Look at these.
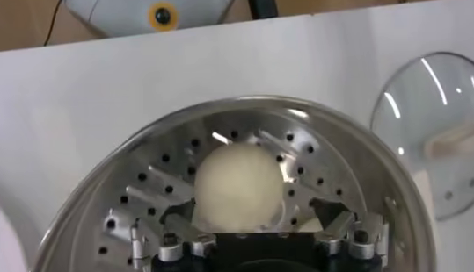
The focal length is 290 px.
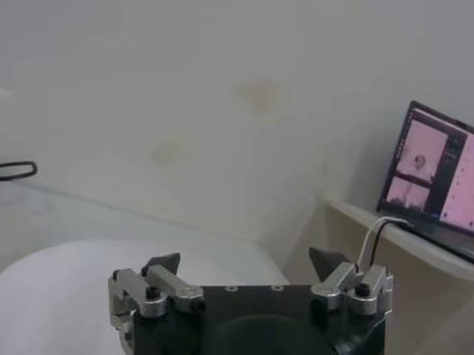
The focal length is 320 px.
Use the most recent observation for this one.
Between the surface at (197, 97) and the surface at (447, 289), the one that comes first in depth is the surface at (197, 97).
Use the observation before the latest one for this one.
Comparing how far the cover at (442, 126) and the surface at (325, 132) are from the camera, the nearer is the surface at (325, 132).
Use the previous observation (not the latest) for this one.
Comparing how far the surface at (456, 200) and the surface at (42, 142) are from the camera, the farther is the surface at (456, 200).
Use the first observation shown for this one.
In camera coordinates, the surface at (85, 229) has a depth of 23 cm.
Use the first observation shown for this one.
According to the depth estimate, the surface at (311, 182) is 28 cm from the camera.
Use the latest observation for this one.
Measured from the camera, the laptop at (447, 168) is 75 cm away.
